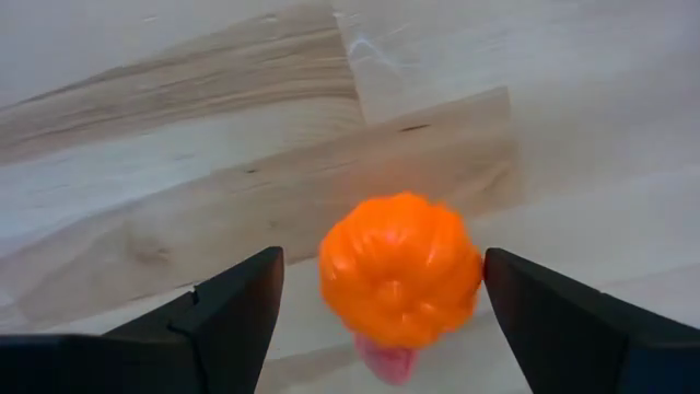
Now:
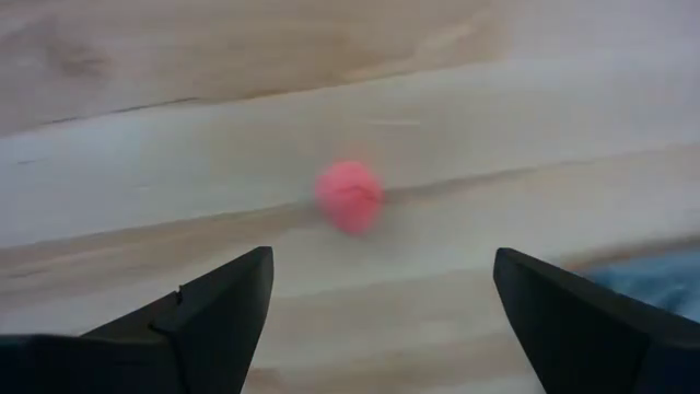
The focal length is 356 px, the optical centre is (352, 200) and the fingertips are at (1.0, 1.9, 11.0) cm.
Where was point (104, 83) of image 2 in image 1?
[169, 268]
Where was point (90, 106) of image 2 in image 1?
[158, 284]
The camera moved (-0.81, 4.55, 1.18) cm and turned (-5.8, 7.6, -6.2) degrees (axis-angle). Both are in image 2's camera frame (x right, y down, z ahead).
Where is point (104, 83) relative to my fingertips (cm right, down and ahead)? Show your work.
In image 1: (169, 268)
Lens distortion: small
Without the rotation = (169, 268) rotated by (5.8, -7.6, 6.2) degrees = (102, 211)
Shift in y = 211 - 83 = 128 px
Pixels from centre = 211 - 200 = 11 px
Depth = (focal length * move down - pixels from centre * move ahead) / shift = (356 * 4.55 - 11 * 1.18) / 128 = (1619.8 - 12.98) / 128 = 1606.82 / 128 = 12.6 cm
Right of the camera = (x - centre x) * depth / focal length = (104 - 352) * 12.6 / 356 = -8.8 cm
Down from the camera = (y - centre y) * depth / focal length = (83 - 200) * 12.6 / 356 = -4.1 cm
Offset = (right, down, depth) - fingertips = (-8.8, -4.1, 12.6) - (1.0, 1.9, 11.0) = (-9.8, -6.0, 1.6) cm
Would the fingertips close on that exact spot? no
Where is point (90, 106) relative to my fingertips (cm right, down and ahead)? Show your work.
In image 1: (158, 284)
Lens distortion: small
Without the rotation = (158, 284) rotated by (5.8, -7.6, 6.2) degrees = (89, 227)
Shift in y = 227 - 106 = 121 px
Pixels from centre = 227 - 200 = 27 px
Depth = (focal length * move down - pixels from centre * move ahead) / shift = (356 * 4.55 - 27 * 1.18) / 121 = (1619.8 - 31.86) / 121 = 1587.94 / 121 = 13.1 cm
Right of the camera ≈ -9.8 cm
Down from the camera ≈ -3.5 cm
Offset = (right, down, depth) - fingertips = (-9.8, -3.5, 13.1) - (1.0, 1.9, 11.0) = (-10.8, -5.4, 2.1) cm
Would the fingertips close on that exact spot? no
